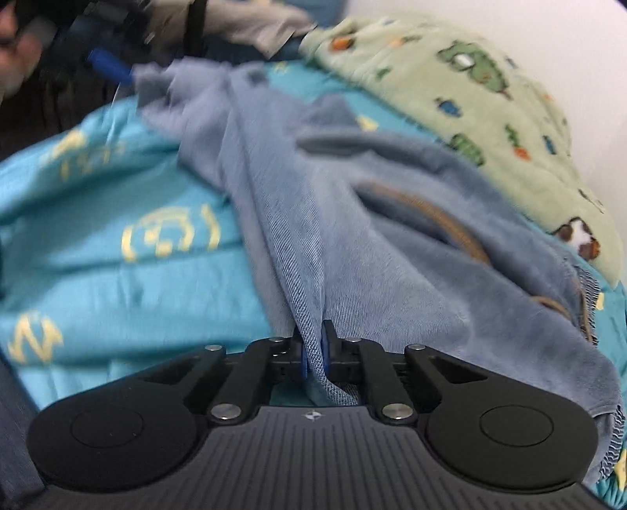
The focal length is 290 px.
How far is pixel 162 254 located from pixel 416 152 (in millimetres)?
298

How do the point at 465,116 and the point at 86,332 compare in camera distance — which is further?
the point at 465,116

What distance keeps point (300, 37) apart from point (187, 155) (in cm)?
87.3

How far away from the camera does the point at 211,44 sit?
790 millimetres

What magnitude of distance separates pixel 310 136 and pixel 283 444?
29.2 centimetres

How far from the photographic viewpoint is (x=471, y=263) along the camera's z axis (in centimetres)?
17.8

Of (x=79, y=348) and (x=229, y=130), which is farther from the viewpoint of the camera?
(x=229, y=130)

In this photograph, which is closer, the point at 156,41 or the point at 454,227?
the point at 454,227

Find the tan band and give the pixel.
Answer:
[443, 220]

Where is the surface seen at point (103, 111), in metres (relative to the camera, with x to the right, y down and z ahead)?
(-0.270, -0.184, 0.265)

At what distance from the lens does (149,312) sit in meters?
0.156

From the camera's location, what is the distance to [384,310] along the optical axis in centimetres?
14.0

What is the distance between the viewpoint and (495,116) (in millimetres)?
446

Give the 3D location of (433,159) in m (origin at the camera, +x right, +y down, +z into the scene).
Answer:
(0.150, -0.122, 0.336)

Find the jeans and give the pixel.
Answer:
(314, 204)

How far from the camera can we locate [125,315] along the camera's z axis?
0.491 ft

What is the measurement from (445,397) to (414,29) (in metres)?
0.786

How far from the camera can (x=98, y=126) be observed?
244 mm

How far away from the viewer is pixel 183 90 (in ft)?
1.039
